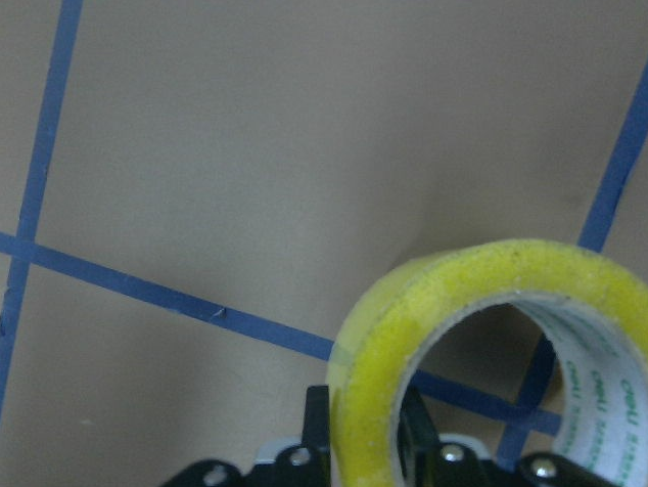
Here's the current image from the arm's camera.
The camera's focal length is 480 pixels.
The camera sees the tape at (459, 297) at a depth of 13.1cm.
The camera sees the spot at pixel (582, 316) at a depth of 13.8cm.
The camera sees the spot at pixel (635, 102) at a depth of 18.3cm.
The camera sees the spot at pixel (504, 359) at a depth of 20.2cm.
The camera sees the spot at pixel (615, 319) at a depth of 13.3cm.
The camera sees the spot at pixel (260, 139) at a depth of 20.7cm.
